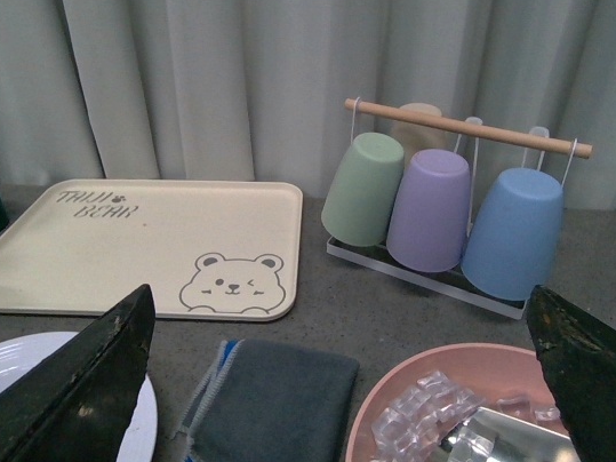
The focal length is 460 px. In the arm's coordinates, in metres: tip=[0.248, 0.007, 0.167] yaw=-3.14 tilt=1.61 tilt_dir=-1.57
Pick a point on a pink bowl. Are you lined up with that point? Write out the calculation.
Pink bowl: pixel (397, 383)
Spot straight below the gripper: below the image
Gap right in the image ≈ 0.054 m
Gap up in the image ≈ 0.132 m
Image right, in the arm's axes = (cos(yaw), sin(yaw)) = (cos(-3.14), sin(-3.14)) = (-1.000, -0.002)
Image up, in the arm's axes = (-sin(yaw), cos(yaw)) = (0.002, -1.000)
Move = gap right * image right + gap up * image up = 0.054 * (-1.000, -0.002) + 0.132 * (0.002, -1.000) = (-0.054, -0.132) m
Goal = tip + move = (0.248, 0.007) + (-0.054, -0.132) = (0.194, -0.125) m
Length of the move = sqrt((-0.054)^2 + (-0.132)^2) = 0.143 m
Lined up (within 0.02 m)? 0.143 >= 0.02, so no
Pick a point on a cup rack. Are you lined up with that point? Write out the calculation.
Cup rack: pixel (468, 127)
Spot straight below the gripper: below the image
Gap right in the image ≈ 0.172 m
Gap up in the image ≈ 0.387 m
Image right, in the arm's axes = (cos(yaw), sin(yaw)) = (cos(-3.14), sin(-3.14)) = (-1.000, -0.002)
Image up, in the arm's axes = (-sin(yaw), cos(yaw)) = (0.002, -1.000)
Move = gap right * image right + gap up * image up = 0.172 * (-1.000, -0.002) + 0.387 * (0.002, -1.000) = (-0.171, -0.387) m
Goal = tip + move = (0.248, 0.007) + (-0.171, -0.387) = (0.077, -0.380) m
Length of the move = sqrt((-0.171)^2 + (-0.387)^2) = 0.423 m
Lined up (within 0.02 m)? 0.423 >= 0.02, so no
